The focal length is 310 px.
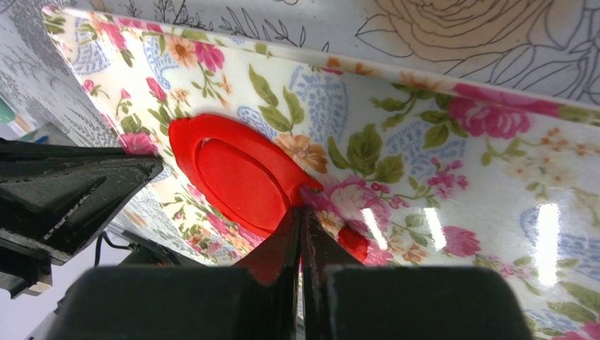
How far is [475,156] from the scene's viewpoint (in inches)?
3.32

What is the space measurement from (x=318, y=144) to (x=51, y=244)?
0.18 meters

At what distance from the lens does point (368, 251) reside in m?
0.14

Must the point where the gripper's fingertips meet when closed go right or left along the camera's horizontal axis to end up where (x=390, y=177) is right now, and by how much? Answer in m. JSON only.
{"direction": "right", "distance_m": 0.031}

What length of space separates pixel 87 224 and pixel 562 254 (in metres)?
0.25

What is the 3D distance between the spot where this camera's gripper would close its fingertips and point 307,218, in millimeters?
28

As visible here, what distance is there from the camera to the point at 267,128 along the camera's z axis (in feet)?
0.41

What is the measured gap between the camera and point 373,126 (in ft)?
0.32

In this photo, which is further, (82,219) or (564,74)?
(82,219)

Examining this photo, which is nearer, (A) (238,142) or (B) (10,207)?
(A) (238,142)

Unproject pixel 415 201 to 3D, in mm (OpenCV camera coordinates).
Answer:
(39, 10, 107)

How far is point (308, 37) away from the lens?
0.301 ft

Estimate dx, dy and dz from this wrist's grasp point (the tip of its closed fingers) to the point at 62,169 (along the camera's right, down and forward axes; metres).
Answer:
(-0.138, -0.021, 0.026)

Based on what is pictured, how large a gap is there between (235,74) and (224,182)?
7.3cm

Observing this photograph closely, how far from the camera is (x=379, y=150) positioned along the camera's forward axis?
0.10m

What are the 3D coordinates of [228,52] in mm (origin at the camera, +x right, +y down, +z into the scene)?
(-27, -44, 110)

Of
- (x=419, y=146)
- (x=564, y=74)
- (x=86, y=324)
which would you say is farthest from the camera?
(x=419, y=146)

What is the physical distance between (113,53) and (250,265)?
14.4cm

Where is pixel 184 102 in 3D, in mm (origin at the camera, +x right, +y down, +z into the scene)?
(-58, -35, 150)

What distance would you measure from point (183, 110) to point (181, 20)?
48 mm

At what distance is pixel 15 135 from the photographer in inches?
21.44

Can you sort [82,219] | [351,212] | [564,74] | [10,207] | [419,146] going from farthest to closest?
[82,219]
[10,207]
[351,212]
[419,146]
[564,74]

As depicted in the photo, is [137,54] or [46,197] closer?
[137,54]

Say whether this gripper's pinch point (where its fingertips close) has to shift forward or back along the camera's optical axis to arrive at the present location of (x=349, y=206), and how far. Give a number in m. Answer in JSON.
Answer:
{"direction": "back", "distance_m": 0.019}

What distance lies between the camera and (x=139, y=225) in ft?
1.54

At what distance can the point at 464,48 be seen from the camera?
7.1 cm

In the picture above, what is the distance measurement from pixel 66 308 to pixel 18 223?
0.641 feet
